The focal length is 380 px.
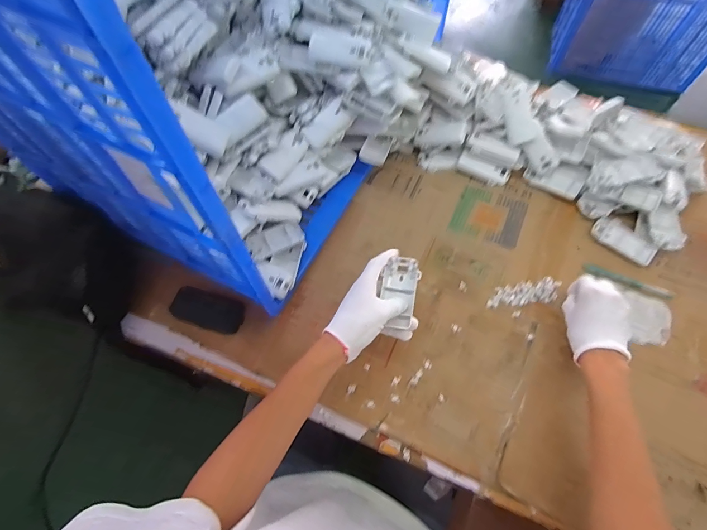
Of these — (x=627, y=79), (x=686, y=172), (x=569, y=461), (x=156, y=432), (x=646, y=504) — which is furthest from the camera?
(x=627, y=79)

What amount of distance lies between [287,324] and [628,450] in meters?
0.44

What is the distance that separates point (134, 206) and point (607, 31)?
1920 mm

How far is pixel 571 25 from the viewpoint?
5.191ft

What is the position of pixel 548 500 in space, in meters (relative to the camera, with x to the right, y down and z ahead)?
(0.238, 0.288, 0.466)

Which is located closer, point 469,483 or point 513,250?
point 469,483

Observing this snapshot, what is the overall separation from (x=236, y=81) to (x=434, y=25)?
0.34 m

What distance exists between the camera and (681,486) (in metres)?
0.46

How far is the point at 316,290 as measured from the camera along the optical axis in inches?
23.52

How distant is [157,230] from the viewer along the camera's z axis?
518mm

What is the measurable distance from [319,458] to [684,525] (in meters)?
0.51

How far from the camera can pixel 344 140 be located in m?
0.66

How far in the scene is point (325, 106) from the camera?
0.62 metres

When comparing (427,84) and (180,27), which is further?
(427,84)

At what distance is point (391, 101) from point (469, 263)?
281 millimetres

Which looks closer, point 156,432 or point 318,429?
point 318,429

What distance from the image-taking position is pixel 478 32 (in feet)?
6.05

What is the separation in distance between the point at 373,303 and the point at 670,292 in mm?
465

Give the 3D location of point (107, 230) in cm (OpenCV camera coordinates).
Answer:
(-36.1, -5.0, 55.8)

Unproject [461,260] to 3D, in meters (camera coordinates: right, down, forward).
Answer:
(0.172, -0.007, 0.611)

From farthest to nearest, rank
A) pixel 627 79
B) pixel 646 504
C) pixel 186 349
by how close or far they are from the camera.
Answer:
pixel 627 79 → pixel 186 349 → pixel 646 504

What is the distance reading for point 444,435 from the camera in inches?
19.91

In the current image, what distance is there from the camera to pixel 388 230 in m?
0.64
